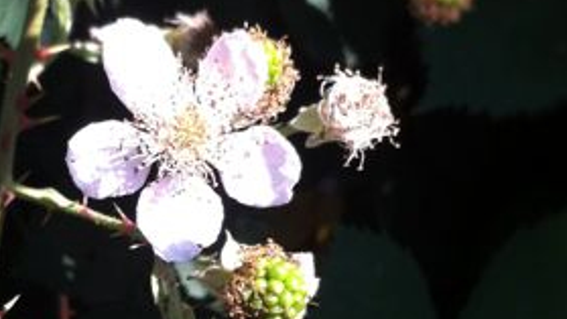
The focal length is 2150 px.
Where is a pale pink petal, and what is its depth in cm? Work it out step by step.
Location: (139, 66)
Endpoints: (116, 23), (165, 112)
Span in pixels = √((165 - 116)² + (112 - 23)²) = 102 px
Real span ≈ 1.3 cm
Depth = focal length · real span / span in pixels = 2150 · 1.3 / 102 = 27.4 cm
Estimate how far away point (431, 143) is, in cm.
27.7
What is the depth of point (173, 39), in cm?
26.5
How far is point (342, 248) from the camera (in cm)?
27.5
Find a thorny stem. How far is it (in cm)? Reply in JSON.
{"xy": [33, 23], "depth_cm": 26.0}
